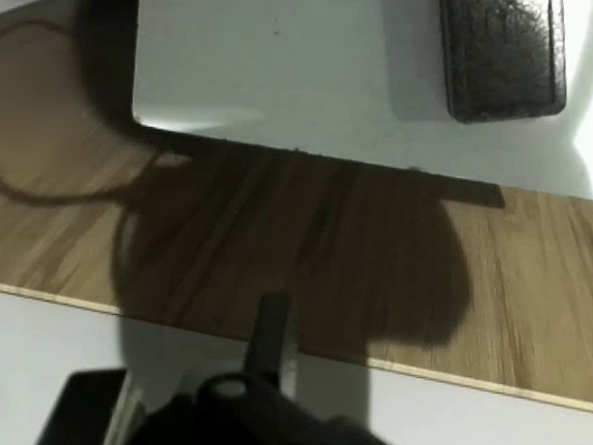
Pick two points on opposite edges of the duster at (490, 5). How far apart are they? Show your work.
Real span ≈ 5.2 cm
Edges: (440, 8), (561, 2)
Apparent span = √((561 − 440)² + (8 − 2)²) = 121 px
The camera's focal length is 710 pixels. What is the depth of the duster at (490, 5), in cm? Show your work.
Distance from the camera = focal length × real span ÷ apparent span = 710 × 5.2 ÷ 121 = 30.5 cm
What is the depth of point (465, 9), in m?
0.31
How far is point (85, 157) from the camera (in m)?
0.71
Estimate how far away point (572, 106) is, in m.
0.34
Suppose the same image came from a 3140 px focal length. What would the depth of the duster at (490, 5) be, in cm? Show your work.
Distance from the camera = focal length × real span ÷ apparent span = 3140 × 5.2 ÷ 121 = 134.9 cm
